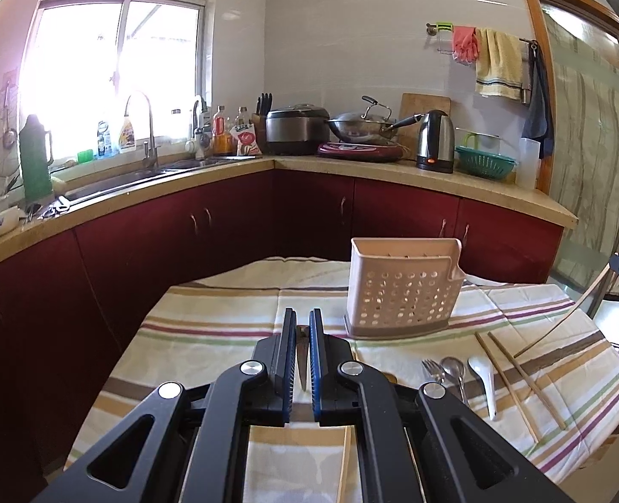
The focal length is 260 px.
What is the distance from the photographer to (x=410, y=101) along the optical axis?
3.600ft

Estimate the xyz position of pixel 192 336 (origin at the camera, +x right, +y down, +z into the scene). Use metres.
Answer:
(-0.189, 0.137, 0.379)

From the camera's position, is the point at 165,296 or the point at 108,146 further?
the point at 108,146

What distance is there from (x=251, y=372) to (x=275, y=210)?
3.484ft

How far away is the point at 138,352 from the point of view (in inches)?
13.02

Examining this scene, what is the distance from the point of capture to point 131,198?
55.9 centimetres

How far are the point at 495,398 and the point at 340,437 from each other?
0.734 feet

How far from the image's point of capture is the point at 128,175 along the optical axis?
2.969 ft

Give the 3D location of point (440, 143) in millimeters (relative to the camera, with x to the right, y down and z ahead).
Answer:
(462, -378, 791)

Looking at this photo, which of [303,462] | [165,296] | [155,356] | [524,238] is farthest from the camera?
[524,238]

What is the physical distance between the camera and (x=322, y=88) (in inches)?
52.92

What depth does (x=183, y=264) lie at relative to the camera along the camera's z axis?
2.519ft

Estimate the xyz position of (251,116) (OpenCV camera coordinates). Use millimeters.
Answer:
(-308, -719, 1247)

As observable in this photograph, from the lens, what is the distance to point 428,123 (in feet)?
2.520

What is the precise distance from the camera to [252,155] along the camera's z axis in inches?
46.51

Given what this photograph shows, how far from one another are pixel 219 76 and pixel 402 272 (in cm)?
155.0

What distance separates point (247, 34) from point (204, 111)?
2.328ft

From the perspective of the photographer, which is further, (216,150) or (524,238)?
(216,150)

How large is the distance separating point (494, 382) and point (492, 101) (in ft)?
4.080

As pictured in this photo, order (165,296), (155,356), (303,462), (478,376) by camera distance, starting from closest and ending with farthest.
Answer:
(303,462), (478,376), (155,356), (165,296)

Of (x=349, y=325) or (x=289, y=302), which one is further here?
(x=289, y=302)

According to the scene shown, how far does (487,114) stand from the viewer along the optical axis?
0.918 metres

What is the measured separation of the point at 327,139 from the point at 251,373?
4.015ft
